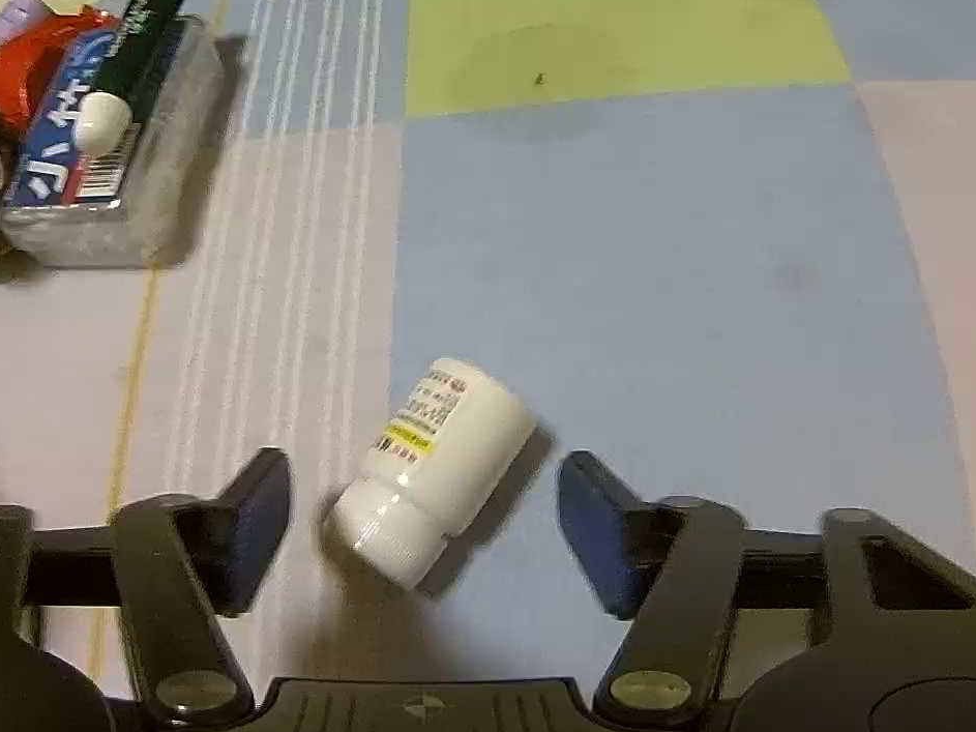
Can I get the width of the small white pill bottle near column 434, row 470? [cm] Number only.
2.7
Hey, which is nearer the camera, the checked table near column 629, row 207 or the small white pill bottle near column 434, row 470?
small white pill bottle
